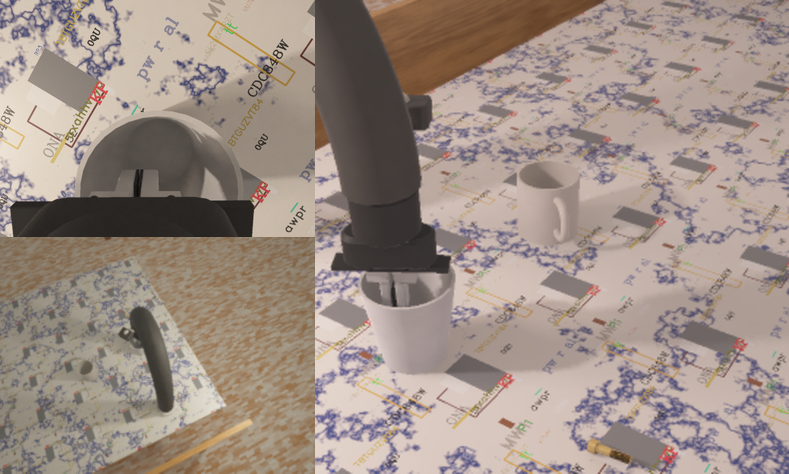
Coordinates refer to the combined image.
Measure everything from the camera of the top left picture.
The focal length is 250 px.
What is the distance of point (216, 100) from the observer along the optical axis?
22.1 cm

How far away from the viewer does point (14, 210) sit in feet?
0.363

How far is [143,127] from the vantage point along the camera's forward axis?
0.221m

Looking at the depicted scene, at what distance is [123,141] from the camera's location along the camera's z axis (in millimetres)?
206

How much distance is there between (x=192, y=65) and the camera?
0.712 ft

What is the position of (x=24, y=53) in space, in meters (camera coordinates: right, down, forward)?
(-0.114, -0.056, 0.216)

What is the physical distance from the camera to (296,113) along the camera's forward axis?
0.728ft

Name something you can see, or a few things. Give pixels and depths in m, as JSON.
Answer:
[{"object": "cup", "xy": [164, 152], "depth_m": 0.224}]

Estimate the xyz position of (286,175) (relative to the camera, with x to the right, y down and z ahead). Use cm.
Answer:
(11.7, 5.2, 23.0)

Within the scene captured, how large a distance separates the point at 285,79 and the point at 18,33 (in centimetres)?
23.2

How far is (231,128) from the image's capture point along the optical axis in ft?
0.736

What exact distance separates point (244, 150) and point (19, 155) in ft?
0.666

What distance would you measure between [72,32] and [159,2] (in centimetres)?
7.8

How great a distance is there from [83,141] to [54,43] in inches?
3.46

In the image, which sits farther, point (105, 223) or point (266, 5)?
point (266, 5)

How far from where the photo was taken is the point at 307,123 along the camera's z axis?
22.3 centimetres

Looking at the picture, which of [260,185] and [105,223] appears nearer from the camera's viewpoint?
[105,223]

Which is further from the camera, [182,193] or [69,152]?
[69,152]
